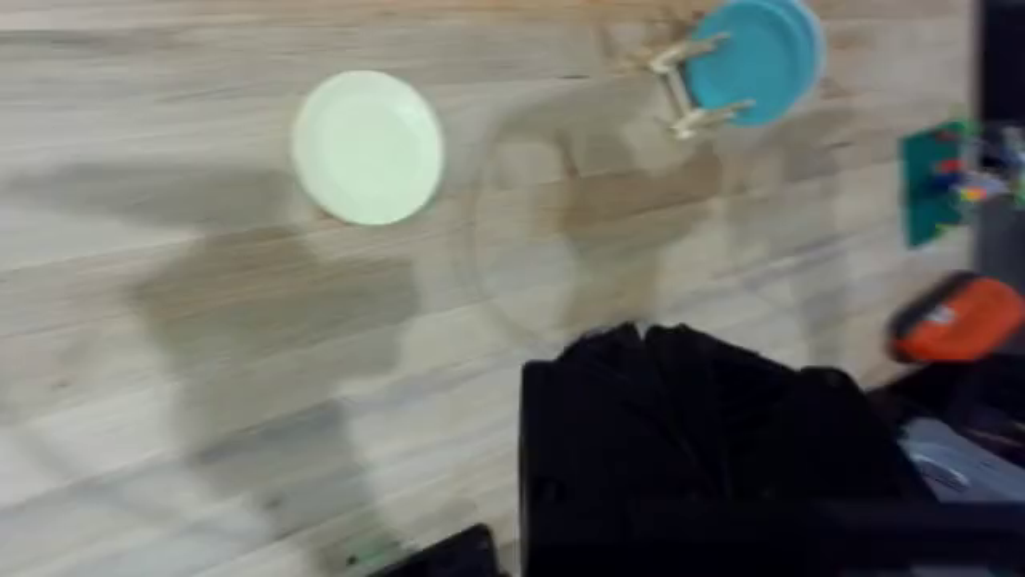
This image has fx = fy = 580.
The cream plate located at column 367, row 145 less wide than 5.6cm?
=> Nope.
